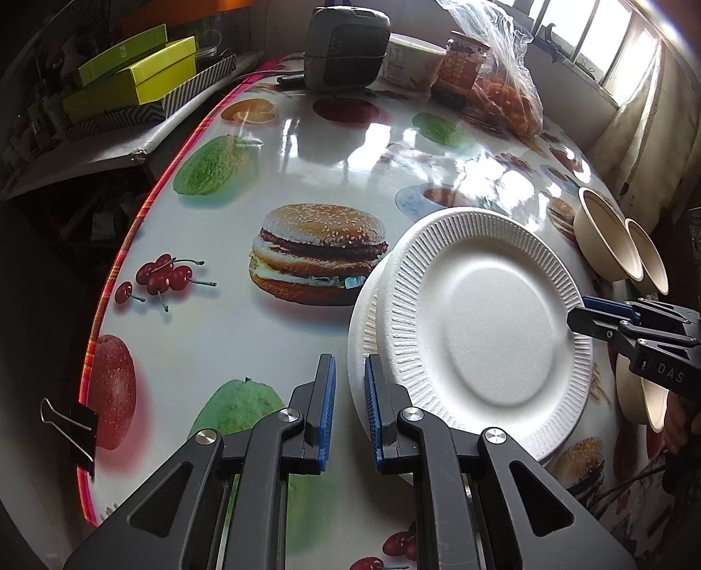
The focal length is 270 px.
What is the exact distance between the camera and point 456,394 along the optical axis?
130 mm

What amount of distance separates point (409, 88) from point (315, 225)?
0.356 meters

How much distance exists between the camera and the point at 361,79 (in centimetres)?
28.7

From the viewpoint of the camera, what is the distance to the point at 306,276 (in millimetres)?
169

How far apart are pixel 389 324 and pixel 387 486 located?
0.091 metres

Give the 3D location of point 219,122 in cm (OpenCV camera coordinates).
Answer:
(-14.9, -19.8, 23.7)

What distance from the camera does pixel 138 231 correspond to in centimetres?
16.7

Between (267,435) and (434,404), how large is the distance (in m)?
0.085

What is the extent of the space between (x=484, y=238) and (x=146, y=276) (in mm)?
240

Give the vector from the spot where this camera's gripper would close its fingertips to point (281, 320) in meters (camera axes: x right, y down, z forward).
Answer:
(-0.039, -0.019, 0.024)

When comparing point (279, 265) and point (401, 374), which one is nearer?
point (401, 374)

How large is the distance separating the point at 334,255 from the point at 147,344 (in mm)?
139

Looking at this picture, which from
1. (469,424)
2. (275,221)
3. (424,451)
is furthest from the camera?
(275,221)

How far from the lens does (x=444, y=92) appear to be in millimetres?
316

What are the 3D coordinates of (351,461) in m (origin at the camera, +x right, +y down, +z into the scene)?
(0.001, 0.089, 0.124)

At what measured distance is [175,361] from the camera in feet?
0.437

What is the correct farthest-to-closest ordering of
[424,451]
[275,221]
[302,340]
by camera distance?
1. [275,221]
2. [302,340]
3. [424,451]

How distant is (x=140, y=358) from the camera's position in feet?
0.423

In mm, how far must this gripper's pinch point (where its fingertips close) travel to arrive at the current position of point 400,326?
32

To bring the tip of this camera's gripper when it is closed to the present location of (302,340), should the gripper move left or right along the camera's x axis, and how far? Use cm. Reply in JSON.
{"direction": "left", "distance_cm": 2.6}

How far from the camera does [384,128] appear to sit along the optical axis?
0.261 m

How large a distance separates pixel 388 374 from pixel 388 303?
3.4 cm

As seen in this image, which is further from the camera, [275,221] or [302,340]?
[275,221]

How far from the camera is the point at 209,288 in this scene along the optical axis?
156 millimetres

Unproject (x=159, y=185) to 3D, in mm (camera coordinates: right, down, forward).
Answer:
(-178, -102, 191)

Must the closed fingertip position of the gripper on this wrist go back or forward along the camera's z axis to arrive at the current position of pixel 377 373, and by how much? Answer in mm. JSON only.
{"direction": "back", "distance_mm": 26}

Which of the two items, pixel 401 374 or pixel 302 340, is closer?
pixel 401 374
